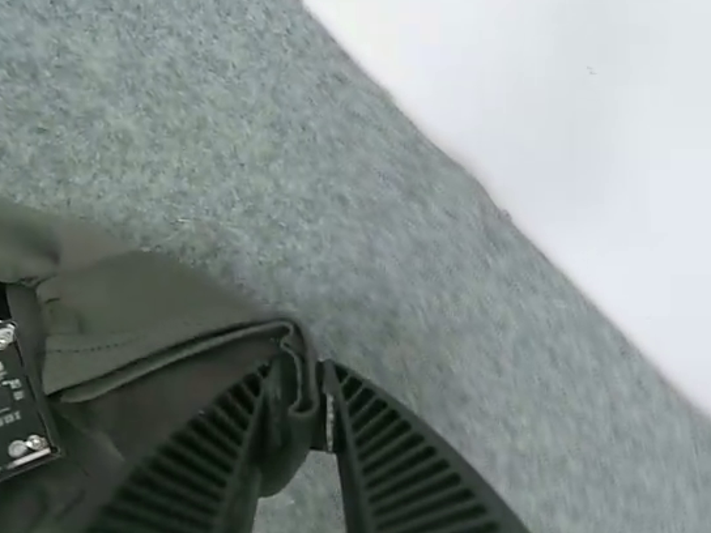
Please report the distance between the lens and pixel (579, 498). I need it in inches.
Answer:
Around 17.4 inches.
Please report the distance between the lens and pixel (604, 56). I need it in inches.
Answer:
Around 14.1 inches.
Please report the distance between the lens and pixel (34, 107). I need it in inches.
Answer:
Around 12.5 inches.
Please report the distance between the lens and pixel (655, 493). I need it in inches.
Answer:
Around 18.9 inches.
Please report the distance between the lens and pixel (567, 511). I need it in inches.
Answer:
Around 17.1 inches.
